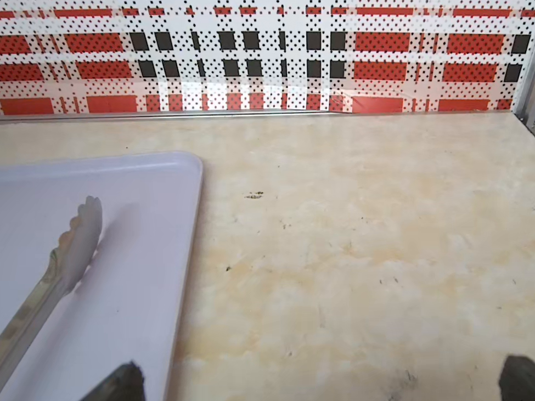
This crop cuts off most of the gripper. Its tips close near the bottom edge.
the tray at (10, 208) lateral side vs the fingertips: Left.
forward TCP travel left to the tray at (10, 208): 209 mm.
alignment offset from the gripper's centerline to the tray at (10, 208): Left: 260 mm / down: 71 mm.
